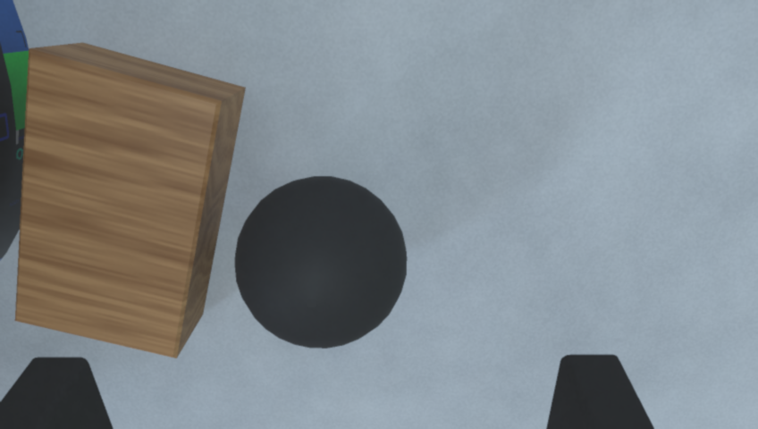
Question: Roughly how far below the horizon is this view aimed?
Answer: Approximately 70 degrees

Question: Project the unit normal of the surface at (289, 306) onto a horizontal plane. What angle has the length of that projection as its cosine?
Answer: Approximately 79 degrees

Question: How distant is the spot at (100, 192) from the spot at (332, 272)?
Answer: Approximately 2.2 in

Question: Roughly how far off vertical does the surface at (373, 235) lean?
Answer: Approximately 33 degrees

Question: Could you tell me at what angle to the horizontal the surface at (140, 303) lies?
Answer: Approximately 0 degrees

